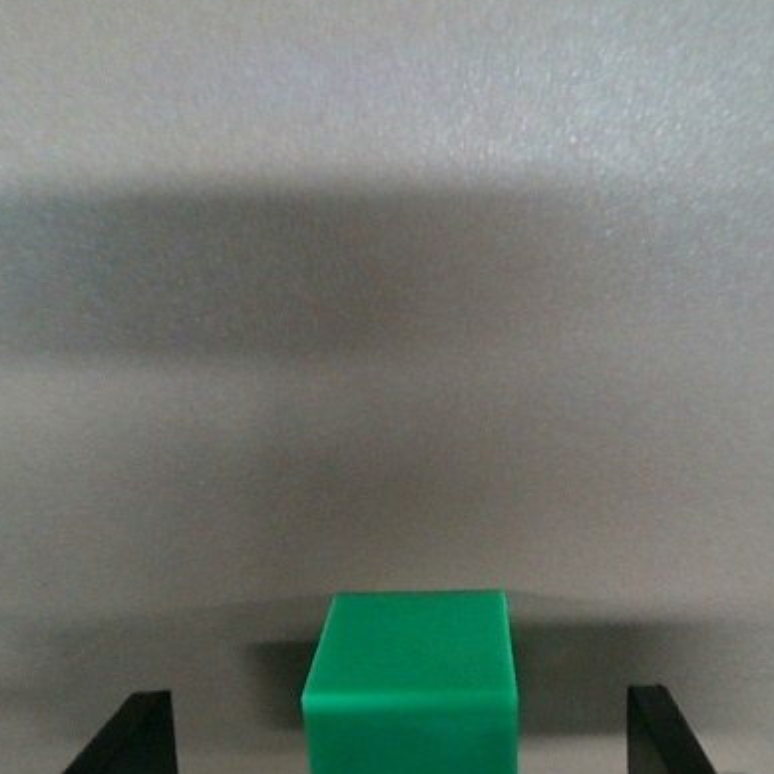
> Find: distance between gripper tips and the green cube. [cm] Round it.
roughly 4 centimetres
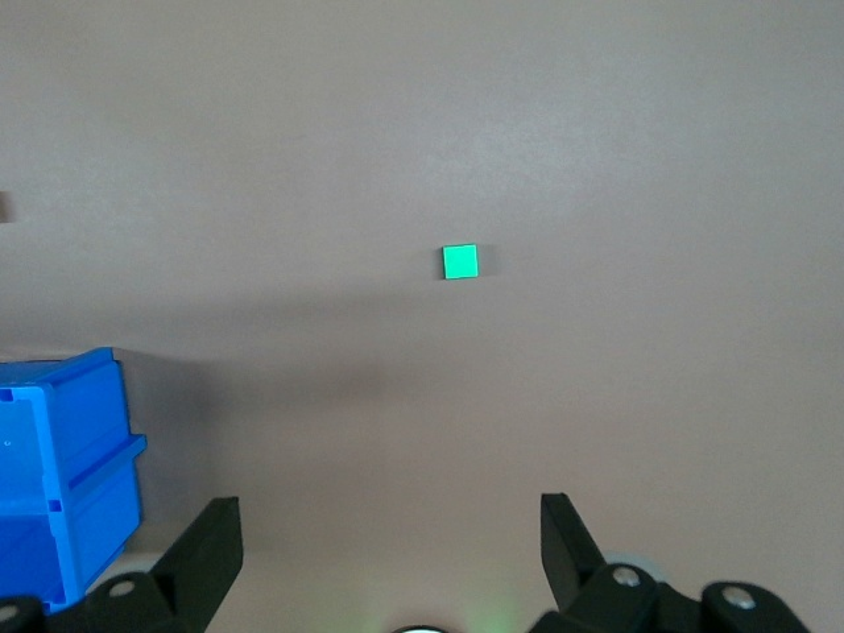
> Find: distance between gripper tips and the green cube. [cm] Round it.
roughly 42 centimetres
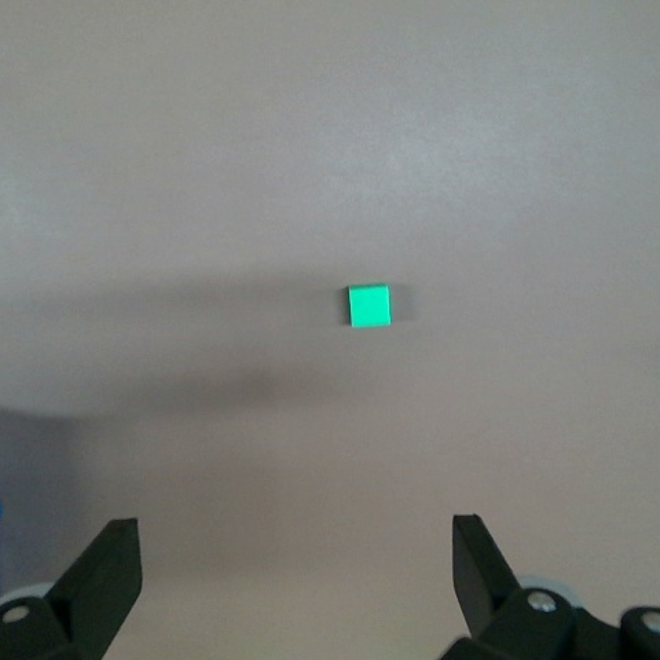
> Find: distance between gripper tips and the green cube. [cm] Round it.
roughly 34 centimetres
